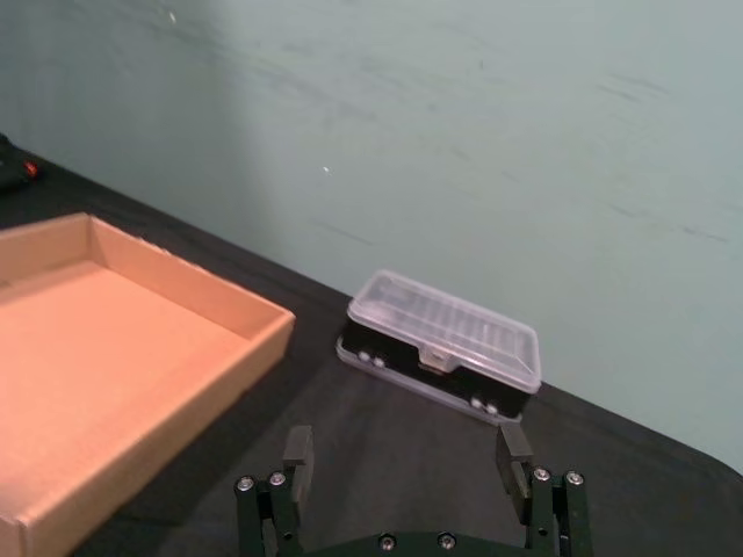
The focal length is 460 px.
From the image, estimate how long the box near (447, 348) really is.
Best guess, 154 mm.
